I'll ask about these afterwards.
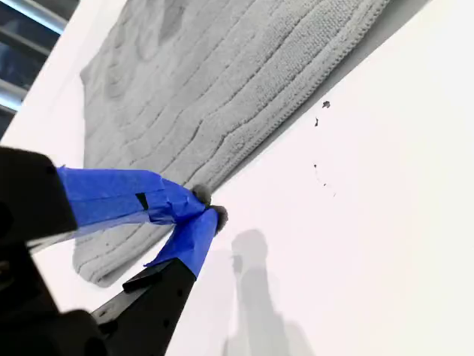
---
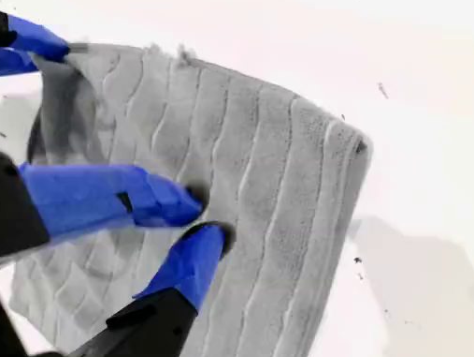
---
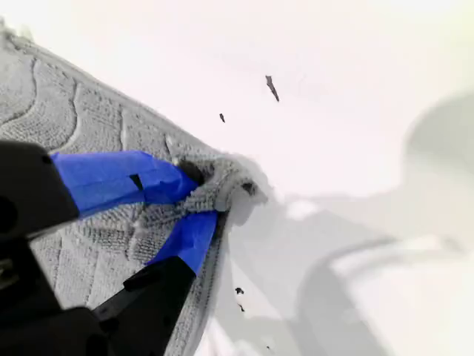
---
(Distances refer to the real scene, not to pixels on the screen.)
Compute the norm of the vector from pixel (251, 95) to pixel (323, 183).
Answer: ~4.3 cm.
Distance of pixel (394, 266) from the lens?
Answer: ~12.6 cm.
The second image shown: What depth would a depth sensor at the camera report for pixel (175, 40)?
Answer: ~28.0 cm.
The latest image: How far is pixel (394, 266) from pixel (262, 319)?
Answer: ~6.6 cm.
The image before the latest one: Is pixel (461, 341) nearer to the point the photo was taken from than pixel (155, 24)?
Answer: Yes.
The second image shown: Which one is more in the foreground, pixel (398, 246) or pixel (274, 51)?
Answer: Pixel (398, 246).
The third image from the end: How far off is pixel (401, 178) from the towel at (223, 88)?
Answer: ~12.3 cm.
